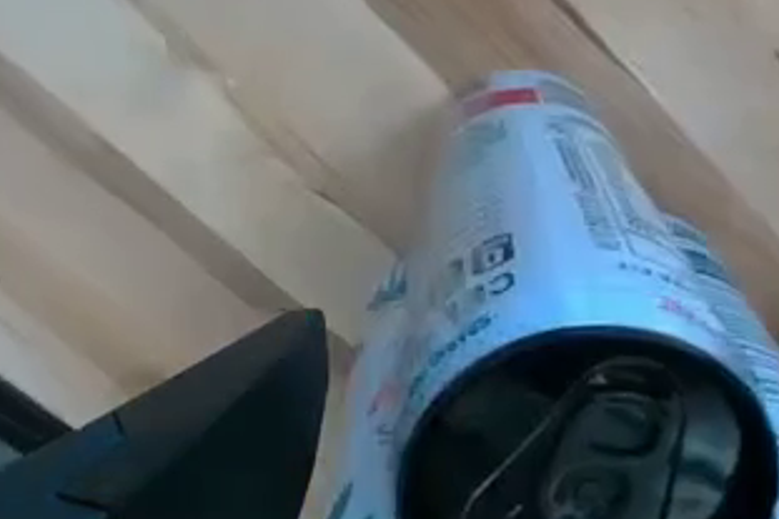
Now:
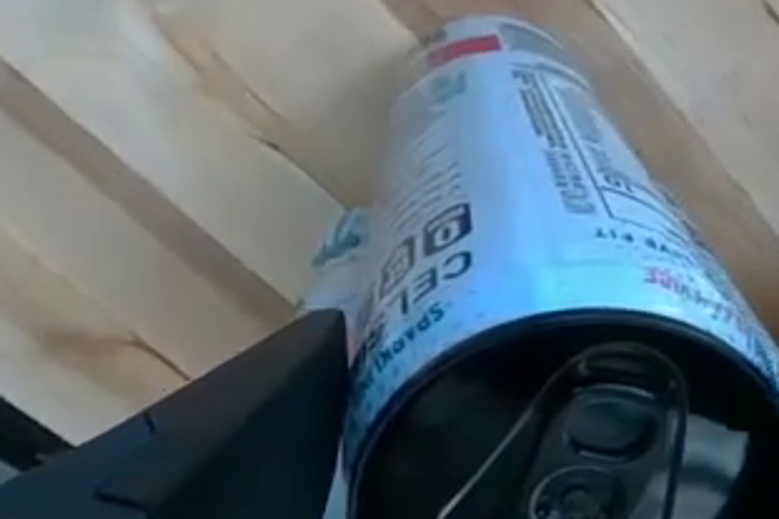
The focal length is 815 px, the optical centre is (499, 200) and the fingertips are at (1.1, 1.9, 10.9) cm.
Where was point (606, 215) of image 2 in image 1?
[629, 252]
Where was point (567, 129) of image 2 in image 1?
[597, 176]
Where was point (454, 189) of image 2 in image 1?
[498, 221]
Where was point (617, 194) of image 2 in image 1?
[638, 236]
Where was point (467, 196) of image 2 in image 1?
[509, 228]
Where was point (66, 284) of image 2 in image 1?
[143, 330]
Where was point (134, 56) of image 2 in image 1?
[208, 126]
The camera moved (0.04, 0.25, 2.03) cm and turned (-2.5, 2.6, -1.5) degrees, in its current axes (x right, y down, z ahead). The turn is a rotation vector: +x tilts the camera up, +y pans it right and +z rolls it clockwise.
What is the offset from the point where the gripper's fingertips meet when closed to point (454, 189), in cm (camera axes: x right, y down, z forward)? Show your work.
Match in image 1: (498, 221)
Lens distortion: small
Corrected for the turn = (498, 221) rotated by (2.5, -2.6, 1.5) degrees = (461, 185)
Disparity in x = 461 - 454 = 7 px, too small to triangulate
Estimated depth ~ 12.0 cm
Right of the camera = (x - centre x) * depth / focal length = (454 - 499) * 12.0 / 815 = -0.7 cm
Down from the camera = (y - centre y) * depth / focal length = (189 - 200) * 12.0 / 815 = -0.2 cm
Offset = (right, down, depth) - fingertips = (-0.7, -0.2, 12.0) - (1.1, 1.9, 10.9) = (-1.8, -2.1, 1.1) cm
Between the fingers? no
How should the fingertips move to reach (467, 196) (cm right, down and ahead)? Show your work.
Match in image 1: (509, 228)
Lens distortion: small
Corrected for the turn = (509, 228) rotated by (2.5, -2.6, 1.5) degrees = (472, 192)
Disparity in x = 472 - 467 = 5 px, too small to triangulate
Estimated depth ~ 11.6 cm
Right of the camera = (x - centre x) * depth / focal length = (467 - 499) * 11.6 / 815 = -0.5 cm
Down from the camera = (y - centre y) * depth / focal length = (196 - 200) * 11.6 / 815 = -0.1 cm
Offset = (right, down, depth) - fingertips = (-0.5, -0.1, 11.6) - (1.1, 1.9, 10.9) = (-1.6, -2.0, 0.7) cm
Between the fingers? maybe
